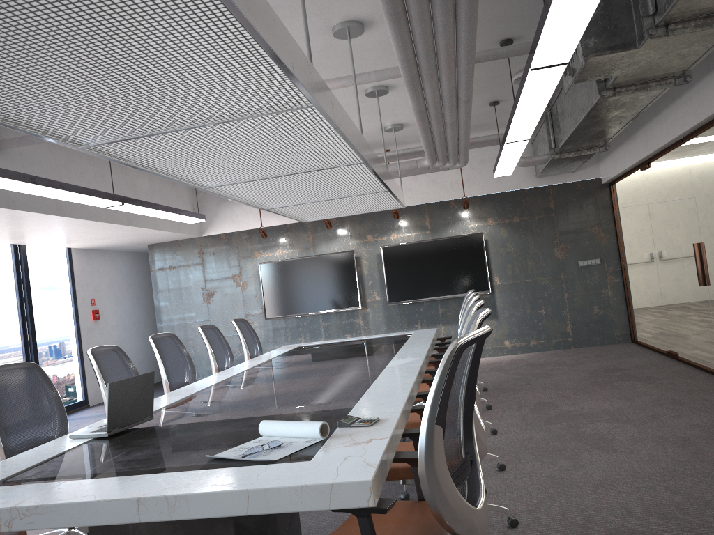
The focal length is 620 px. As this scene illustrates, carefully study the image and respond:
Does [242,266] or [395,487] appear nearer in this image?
[395,487]

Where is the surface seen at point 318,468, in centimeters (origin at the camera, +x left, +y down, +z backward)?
(13, 70, -215)

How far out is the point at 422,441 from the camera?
200 centimetres

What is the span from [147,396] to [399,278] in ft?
21.7

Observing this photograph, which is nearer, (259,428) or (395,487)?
(259,428)

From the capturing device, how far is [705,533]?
2.90 metres

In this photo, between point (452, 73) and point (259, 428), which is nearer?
point (259, 428)

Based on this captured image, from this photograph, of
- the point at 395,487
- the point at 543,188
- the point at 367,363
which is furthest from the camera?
the point at 543,188

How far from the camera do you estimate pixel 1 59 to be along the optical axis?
7.15ft

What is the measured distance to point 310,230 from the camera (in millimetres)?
10173

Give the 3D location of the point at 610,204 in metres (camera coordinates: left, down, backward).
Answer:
(-3.85, -0.96, -9.40)

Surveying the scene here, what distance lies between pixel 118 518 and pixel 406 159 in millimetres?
8398

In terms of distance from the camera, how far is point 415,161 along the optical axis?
8.11 m

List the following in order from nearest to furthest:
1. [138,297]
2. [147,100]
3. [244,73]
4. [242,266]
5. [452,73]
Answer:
1. [244,73]
2. [147,100]
3. [452,73]
4. [242,266]
5. [138,297]

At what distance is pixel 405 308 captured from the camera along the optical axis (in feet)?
32.5

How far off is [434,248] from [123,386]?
6.94 meters

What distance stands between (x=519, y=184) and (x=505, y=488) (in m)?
6.57

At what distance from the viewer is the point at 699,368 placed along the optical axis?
263 inches

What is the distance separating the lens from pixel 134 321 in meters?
11.5

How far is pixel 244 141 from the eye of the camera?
3.71 meters

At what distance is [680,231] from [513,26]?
3186 millimetres

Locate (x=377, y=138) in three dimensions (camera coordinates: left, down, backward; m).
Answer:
(-0.28, -1.78, -8.50)

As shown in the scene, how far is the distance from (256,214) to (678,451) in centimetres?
759
